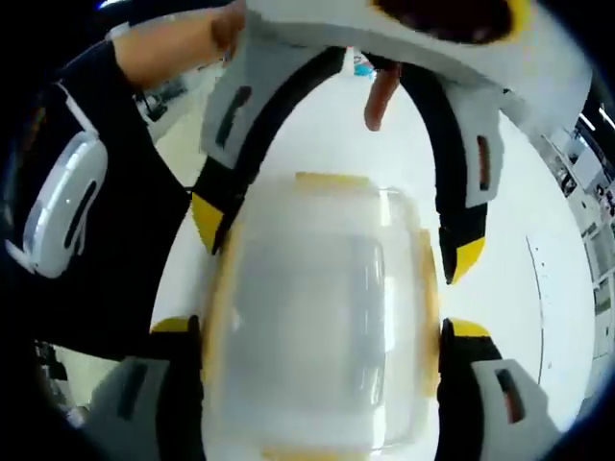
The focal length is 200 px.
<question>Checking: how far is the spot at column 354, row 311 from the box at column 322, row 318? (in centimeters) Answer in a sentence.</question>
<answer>Going straight from the spot at column 354, row 311 to the box at column 322, row 318 covers 3.2 centimetres.</answer>
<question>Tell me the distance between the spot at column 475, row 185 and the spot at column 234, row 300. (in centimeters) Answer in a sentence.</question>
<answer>A straight line from the spot at column 475, row 185 to the spot at column 234, row 300 would be 21.8 centimetres long.</answer>
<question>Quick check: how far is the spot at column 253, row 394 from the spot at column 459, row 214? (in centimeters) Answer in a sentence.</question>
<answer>The spot at column 459, row 214 lies at a distance from the spot at column 253, row 394 of about 21.9 centimetres.</answer>
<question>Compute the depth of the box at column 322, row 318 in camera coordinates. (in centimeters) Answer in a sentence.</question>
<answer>Seen from the camera, the box at column 322, row 318 lies at a depth of 18.2 centimetres.</answer>
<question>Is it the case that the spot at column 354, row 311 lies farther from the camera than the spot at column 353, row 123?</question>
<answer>nope</answer>
